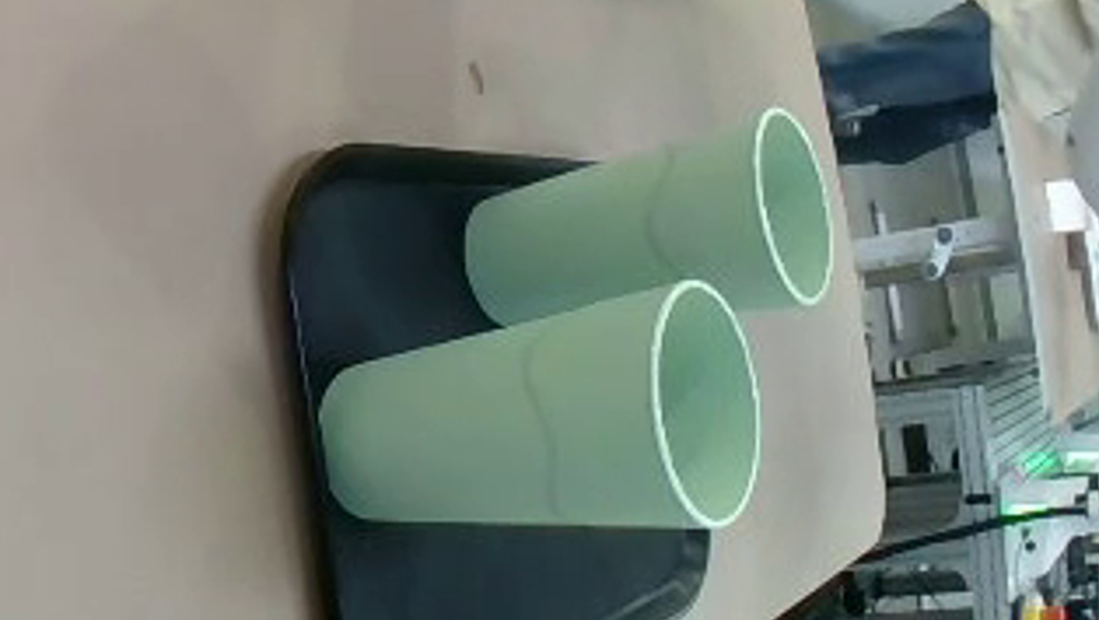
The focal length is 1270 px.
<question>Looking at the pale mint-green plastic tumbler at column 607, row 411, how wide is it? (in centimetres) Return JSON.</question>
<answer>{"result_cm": 7.2}</answer>
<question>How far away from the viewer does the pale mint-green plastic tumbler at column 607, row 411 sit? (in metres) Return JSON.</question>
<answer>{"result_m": 0.409}</answer>
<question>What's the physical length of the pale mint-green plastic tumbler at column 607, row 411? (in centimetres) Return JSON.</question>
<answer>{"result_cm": 16.9}</answer>
